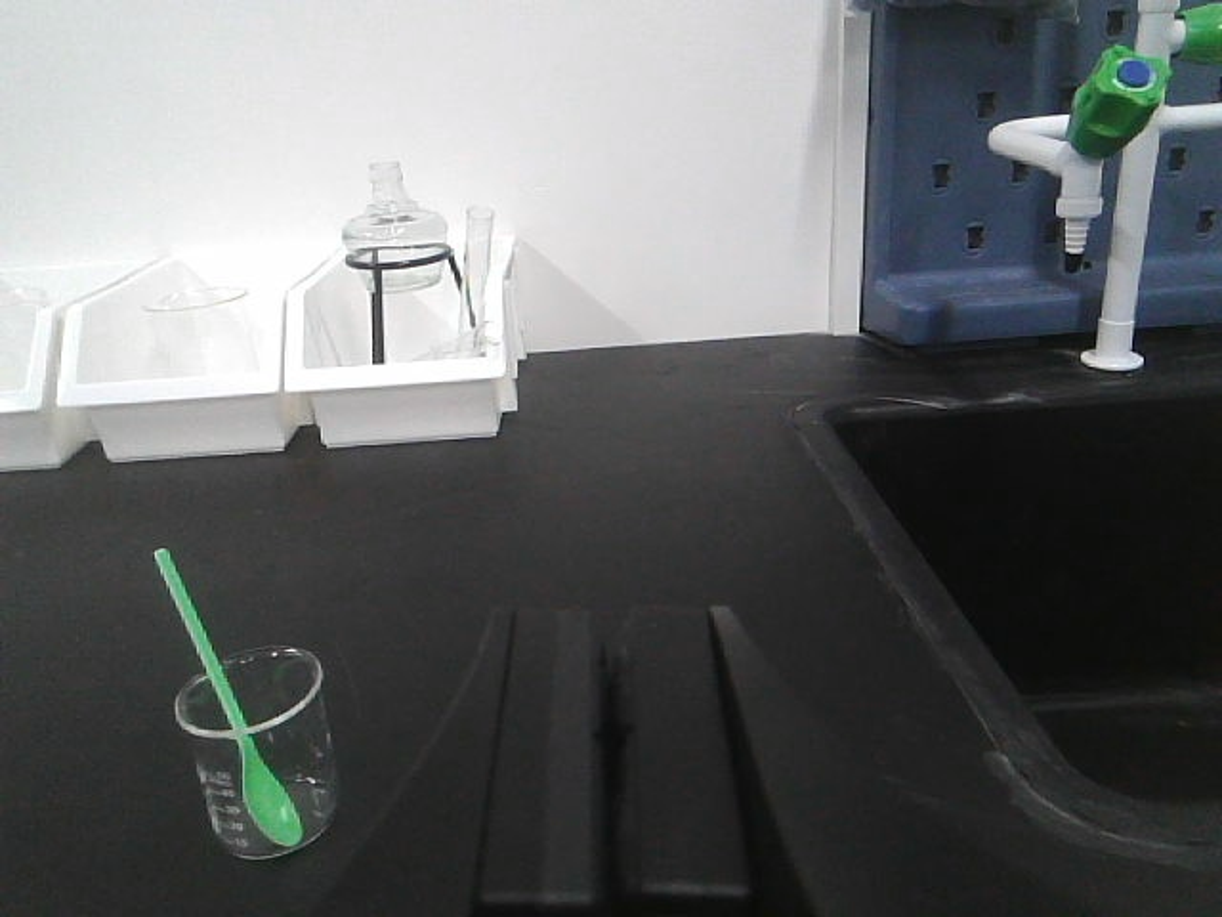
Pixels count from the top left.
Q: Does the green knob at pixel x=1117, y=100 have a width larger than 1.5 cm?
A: yes
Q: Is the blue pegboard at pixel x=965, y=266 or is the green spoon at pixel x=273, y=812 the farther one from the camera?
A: blue pegboard
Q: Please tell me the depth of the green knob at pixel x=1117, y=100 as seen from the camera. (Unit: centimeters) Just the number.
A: 48.7
